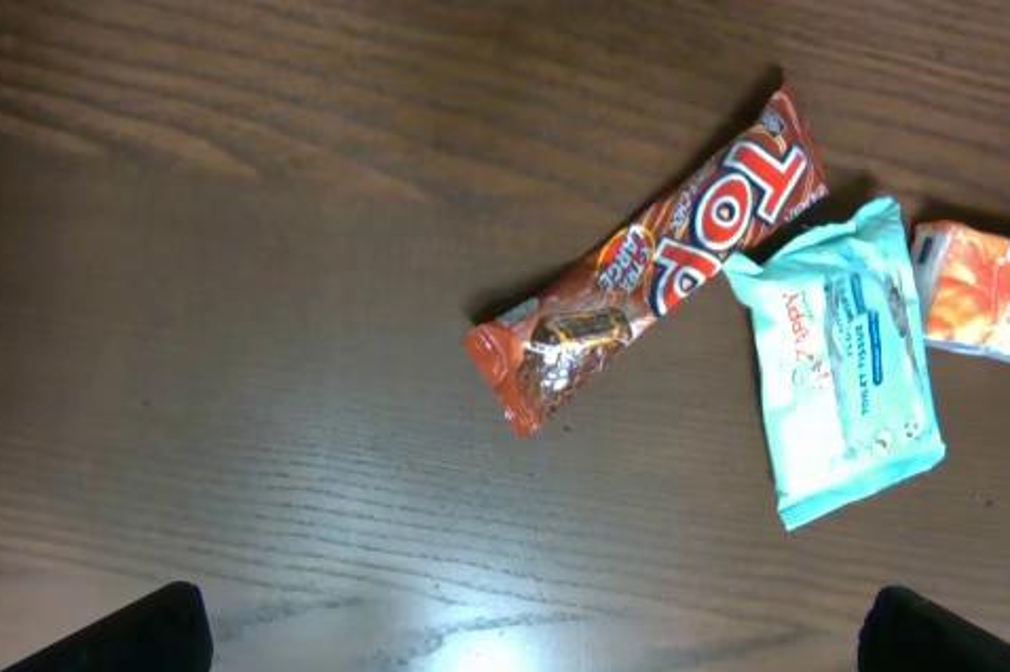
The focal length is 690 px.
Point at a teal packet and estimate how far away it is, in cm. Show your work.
Location: (829, 296)
Edge pixels: (811, 231), (870, 495)
Span in the image = √((870 − 811)² + (495 − 231)²) = 271 px
Physical span ≈ 12.0 cm
Distance = focal length × physical span / span in the image = 690 × 12.0 / 271 = 30.6 cm
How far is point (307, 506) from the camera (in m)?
0.31
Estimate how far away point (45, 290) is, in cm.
28.2
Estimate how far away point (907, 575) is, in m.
0.34
